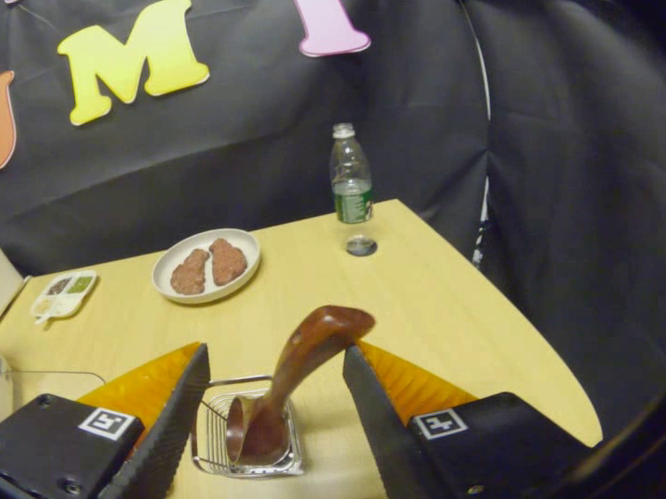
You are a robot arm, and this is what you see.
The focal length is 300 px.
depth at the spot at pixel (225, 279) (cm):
43.7
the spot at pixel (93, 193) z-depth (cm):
51.7
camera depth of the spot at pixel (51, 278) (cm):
46.6
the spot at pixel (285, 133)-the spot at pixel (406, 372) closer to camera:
spot at pixel (406, 372)
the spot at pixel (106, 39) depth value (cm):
35.4
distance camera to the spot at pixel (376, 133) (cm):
67.3
